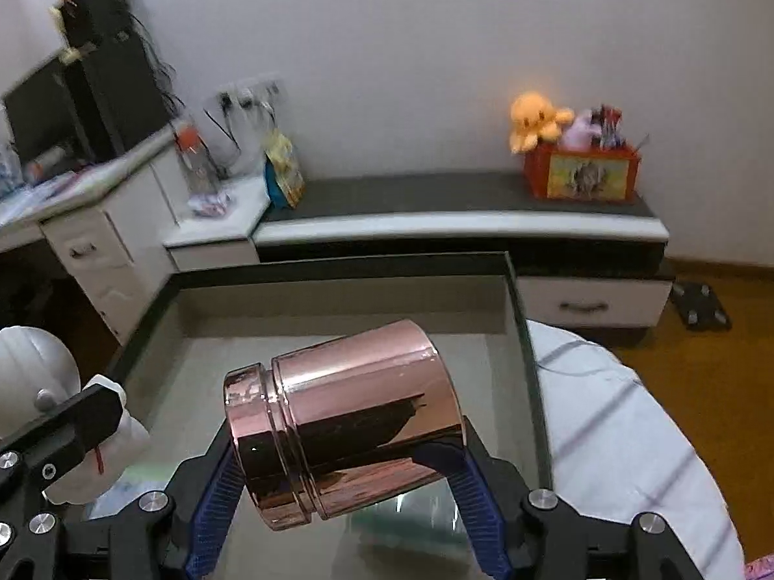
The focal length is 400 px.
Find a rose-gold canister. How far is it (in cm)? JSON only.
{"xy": [345, 431], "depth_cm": 7.8}
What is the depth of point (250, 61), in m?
1.004
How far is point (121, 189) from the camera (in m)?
0.905
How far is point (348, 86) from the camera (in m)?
1.027
